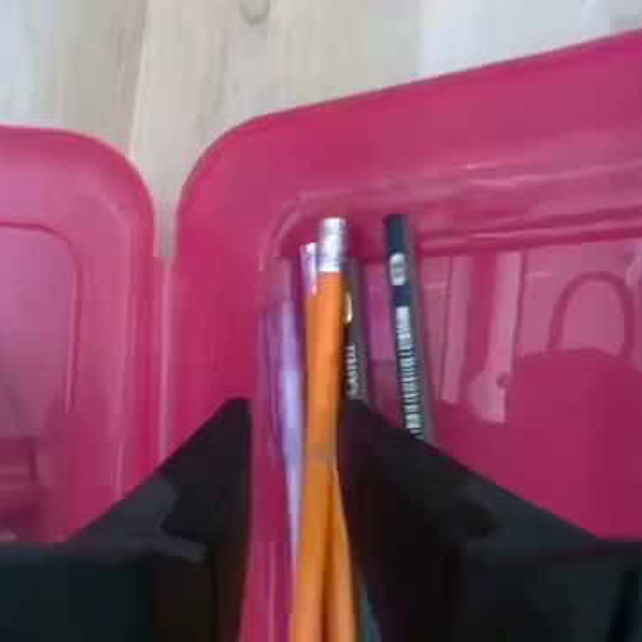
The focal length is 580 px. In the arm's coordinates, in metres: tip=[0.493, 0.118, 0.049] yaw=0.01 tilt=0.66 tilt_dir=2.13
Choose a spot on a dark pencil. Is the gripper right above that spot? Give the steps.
Dark pencil: at (403, 339)
Going straight down, the gripper lands at: (349, 431)
Gap right in the image ≈ 0.016 m
Gap up in the image ≈ 0.021 m
Image right, in the arm's axes = (cos(yaw), sin(yaw)) = (cos(0.01), sin(0.01)) = (1.000, 0.010)
Image up, in the arm's axes = (-sin(yaw), cos(yaw)) = (-0.010, 1.000)
Move = gap right × image right + gap up × image up = 0.016 × (1.000, 0.010) + 0.021 × (-0.010, 1.000) = (0.016, 0.021) m
Goal = tip + move = (0.493, 0.118) + (0.016, 0.021) = (0.509, 0.139) m
Distance to move = √(0.016² + 0.021²) = 0.026 m
Lined up (within 0.02 m)? 0.026 ≥ 0.02, so no
